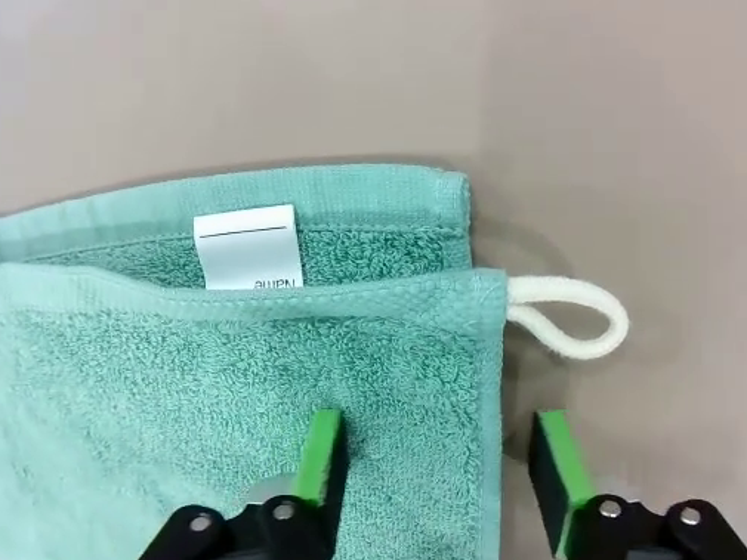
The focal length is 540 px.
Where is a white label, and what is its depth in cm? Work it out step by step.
Pixel: (247, 248)
Edge pixels: (242, 210), (252, 289)
Size in the image = sqrt((252 - 242)^2 + (289 - 210)^2) = 80 px
True size: about 2.2 cm
Depth = focal length * true size / size in the image = 540 * 2.2 / 80 = 14.8 cm
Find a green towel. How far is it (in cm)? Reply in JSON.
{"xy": [126, 392], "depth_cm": 15.7}
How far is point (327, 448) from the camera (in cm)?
12.1
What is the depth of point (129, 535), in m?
0.174
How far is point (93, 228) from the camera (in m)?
0.149
